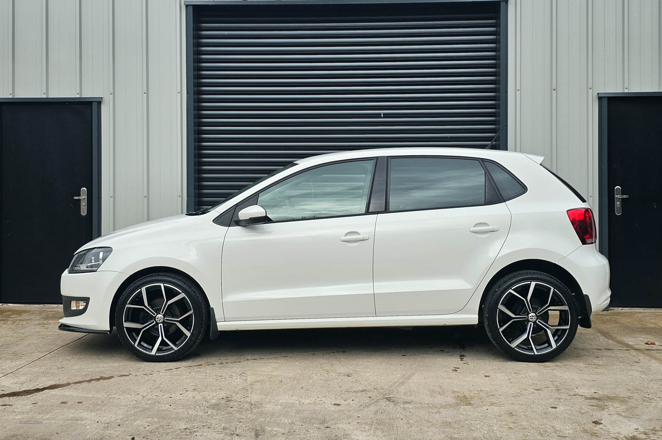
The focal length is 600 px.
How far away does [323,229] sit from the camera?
4688 millimetres

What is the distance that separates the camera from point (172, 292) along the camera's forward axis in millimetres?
4684

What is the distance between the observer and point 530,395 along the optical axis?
3.89m

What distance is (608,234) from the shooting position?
7145mm

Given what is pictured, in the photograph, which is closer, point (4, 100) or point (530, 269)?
point (530, 269)

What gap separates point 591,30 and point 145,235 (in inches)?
226

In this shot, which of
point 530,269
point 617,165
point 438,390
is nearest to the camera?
point 438,390

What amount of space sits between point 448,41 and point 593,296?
158 inches

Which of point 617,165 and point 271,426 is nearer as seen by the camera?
point 271,426

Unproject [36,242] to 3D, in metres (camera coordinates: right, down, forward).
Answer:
(-3.64, 0.27, 7.36)

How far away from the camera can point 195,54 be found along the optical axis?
7457 mm

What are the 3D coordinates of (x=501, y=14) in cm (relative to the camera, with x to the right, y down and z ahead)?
(207, -249, 723)

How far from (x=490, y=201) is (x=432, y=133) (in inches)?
112

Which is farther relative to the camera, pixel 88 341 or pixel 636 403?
pixel 88 341

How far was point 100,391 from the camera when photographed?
13.2ft

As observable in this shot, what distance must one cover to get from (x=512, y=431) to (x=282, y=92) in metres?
5.28

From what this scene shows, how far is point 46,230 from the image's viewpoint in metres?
7.34

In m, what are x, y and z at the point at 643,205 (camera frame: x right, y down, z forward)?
(3.71, -0.18, 7.09)

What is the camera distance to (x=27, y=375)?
4.41m

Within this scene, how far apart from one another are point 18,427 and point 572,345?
4334mm

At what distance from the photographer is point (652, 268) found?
708 cm

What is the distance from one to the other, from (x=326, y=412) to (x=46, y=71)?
5918 millimetres

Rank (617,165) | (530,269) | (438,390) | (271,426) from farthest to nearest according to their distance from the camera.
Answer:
(617,165) → (530,269) → (438,390) → (271,426)
